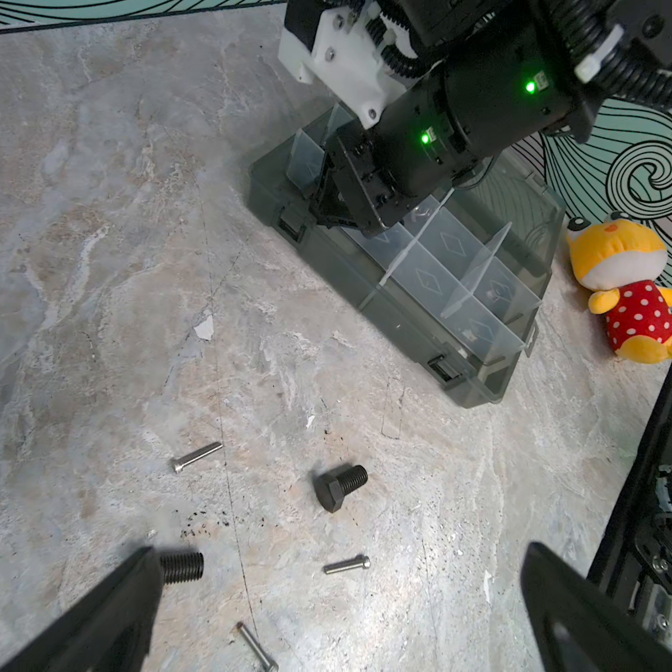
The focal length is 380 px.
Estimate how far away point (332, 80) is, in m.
0.228
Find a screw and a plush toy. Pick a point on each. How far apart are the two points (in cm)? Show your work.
Screw: pixel (359, 563), depth ≈ 29.0 cm
Plush toy: pixel (617, 250), depth ≈ 47.5 cm
Difference across the image ≈ 42.6 cm
Depth difference = 47.5 − 29.0 = 18.5 cm
Total distance = √(difference across the image² + depth difference²) = √(42.6² + 18.5²) = 46.4 cm
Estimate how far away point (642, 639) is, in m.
0.064
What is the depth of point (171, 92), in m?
0.382
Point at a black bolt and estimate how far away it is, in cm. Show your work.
Location: (334, 488)
Edge pixels: (320, 502), (357, 465)
Size in the image = √((357 − 320)² + (502 − 465)²) = 52 px
Actual size ≈ 4.0 cm
Distance = focal length × actual size ÷ size in the image = 380 × 4.0 ÷ 52 = 29.2 cm
